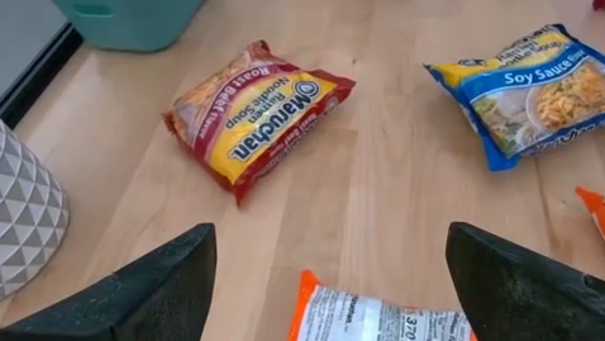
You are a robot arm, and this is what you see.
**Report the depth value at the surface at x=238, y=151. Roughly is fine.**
32 cm

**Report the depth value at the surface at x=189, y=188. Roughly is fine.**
34 cm

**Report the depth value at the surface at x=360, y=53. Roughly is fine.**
42 cm

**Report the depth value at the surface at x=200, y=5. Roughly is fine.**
51 cm

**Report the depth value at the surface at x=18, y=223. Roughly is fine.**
27 cm

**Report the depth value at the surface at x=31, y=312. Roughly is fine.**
29 cm

